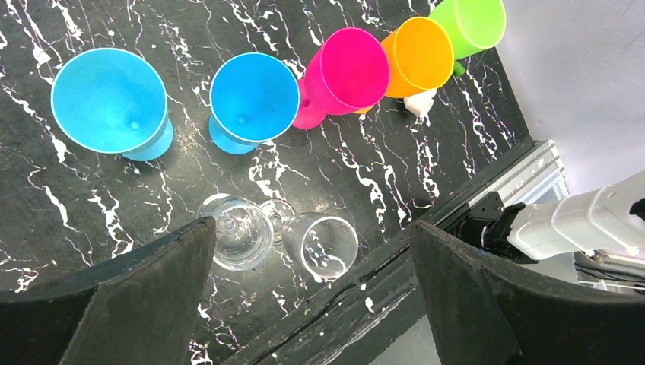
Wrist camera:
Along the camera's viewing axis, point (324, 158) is 50.7 cm out.
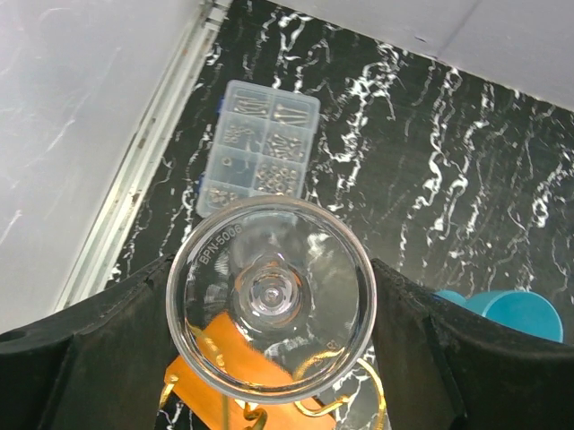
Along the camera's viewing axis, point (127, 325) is 9.4 cm out.
